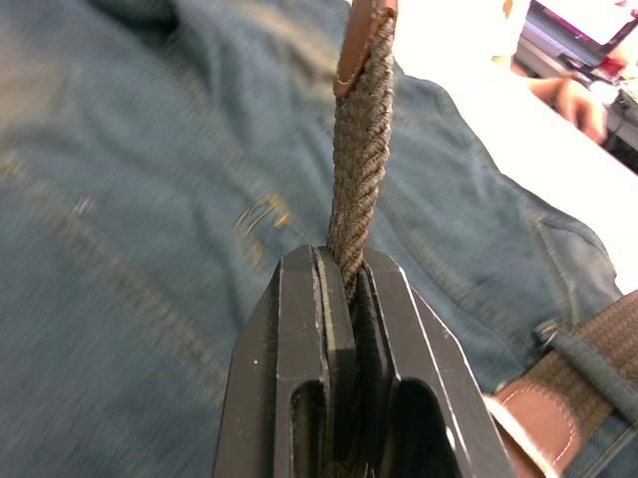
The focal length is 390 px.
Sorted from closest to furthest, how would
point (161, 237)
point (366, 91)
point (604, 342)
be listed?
point (366, 91) < point (161, 237) < point (604, 342)

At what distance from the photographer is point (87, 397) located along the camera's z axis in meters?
0.12

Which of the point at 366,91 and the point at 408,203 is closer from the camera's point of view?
the point at 366,91

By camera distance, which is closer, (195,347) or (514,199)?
(195,347)

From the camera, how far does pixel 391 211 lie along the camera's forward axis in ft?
0.81

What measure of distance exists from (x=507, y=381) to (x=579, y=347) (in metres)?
0.04

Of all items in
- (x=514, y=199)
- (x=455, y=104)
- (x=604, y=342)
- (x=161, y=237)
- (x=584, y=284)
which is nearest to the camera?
(x=161, y=237)

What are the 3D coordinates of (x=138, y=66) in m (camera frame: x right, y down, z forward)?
(-0.106, -0.102, 0.233)

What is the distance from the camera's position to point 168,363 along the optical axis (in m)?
0.14

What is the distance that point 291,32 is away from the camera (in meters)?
0.35

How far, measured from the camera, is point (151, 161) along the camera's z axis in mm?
192

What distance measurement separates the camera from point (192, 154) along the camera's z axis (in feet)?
0.67

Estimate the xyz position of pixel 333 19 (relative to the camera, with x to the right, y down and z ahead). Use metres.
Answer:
(0.019, -0.229, 0.410)

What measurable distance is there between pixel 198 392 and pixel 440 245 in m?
0.17

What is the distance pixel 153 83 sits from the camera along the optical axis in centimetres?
22.8

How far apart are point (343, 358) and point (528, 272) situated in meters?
0.23

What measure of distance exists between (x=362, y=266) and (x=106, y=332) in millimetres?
104

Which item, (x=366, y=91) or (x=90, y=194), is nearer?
(x=366, y=91)

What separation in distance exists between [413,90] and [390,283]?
1.147 ft

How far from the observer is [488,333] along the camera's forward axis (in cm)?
20.9

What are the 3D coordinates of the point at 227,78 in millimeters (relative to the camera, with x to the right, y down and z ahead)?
(-55, -99, 243)

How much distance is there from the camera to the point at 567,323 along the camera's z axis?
0.23 meters

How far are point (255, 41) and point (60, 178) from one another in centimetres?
18.0
